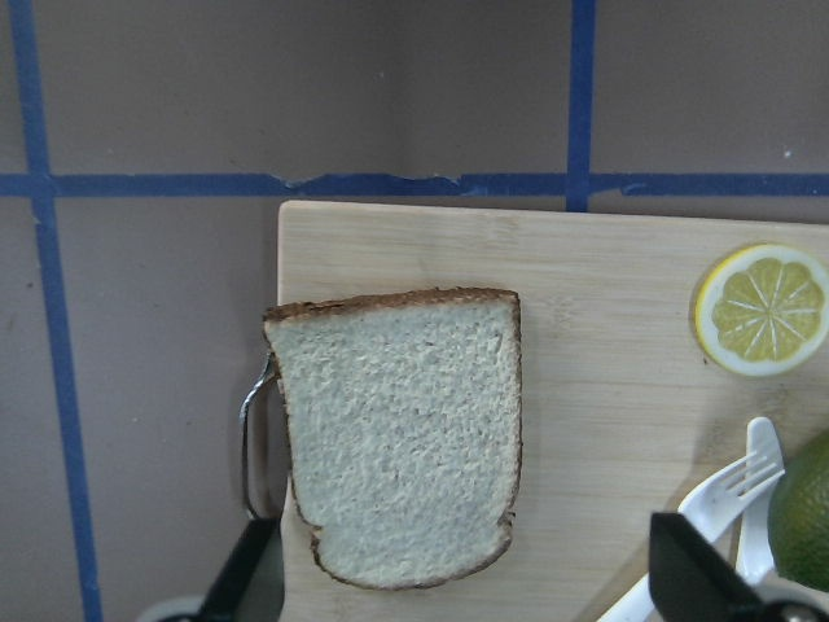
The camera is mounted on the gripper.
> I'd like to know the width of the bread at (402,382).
approx. 92 millimeters
